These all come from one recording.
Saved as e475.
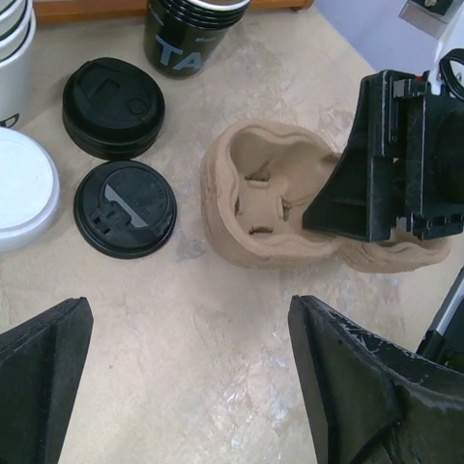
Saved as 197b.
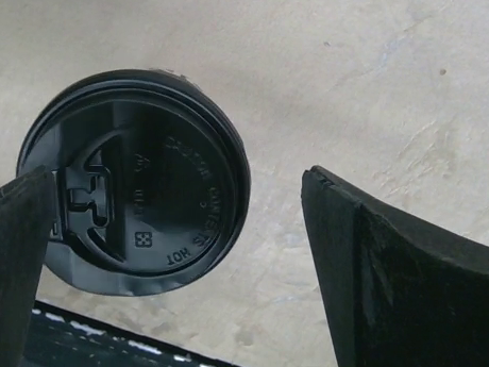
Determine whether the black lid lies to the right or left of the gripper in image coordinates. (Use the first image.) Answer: left
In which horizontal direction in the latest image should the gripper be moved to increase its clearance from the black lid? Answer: right
